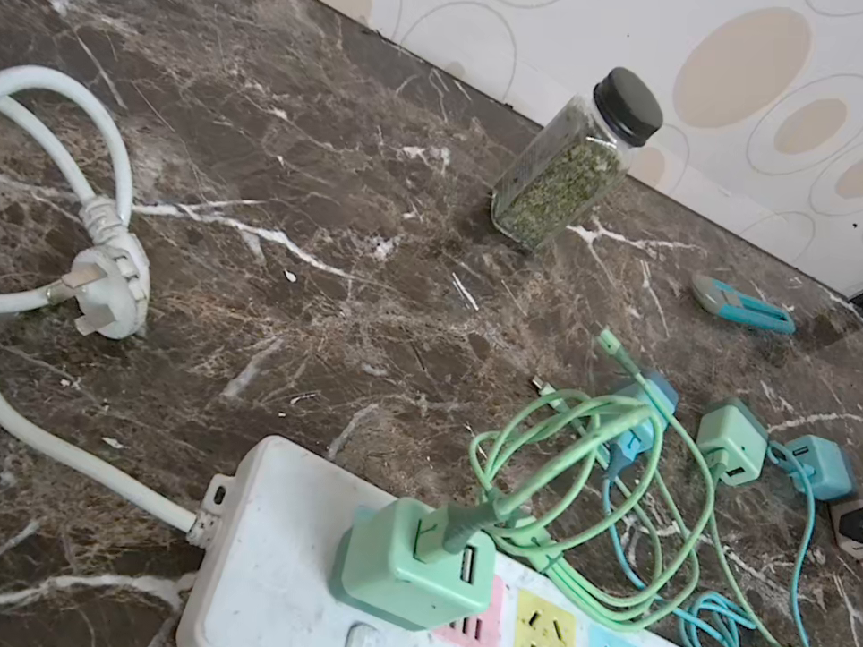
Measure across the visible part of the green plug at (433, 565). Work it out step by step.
True span ~ 5.4 cm
Opposite edges: (336, 557), (494, 571)
Span in pixels = sqrt((494 - 336)**2 + (571 - 557)**2) = 159 px
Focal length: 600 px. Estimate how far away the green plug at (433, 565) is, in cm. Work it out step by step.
Depth = focal length * true span / span in pixels = 600 * 5.4 / 159 = 20.4 cm
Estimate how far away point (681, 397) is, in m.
0.447
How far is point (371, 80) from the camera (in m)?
0.405
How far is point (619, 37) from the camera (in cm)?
48.7
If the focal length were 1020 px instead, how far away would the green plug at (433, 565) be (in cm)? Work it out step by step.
Depth = focal length * true span / span in pixels = 1020 * 5.4 / 159 = 34.6 cm
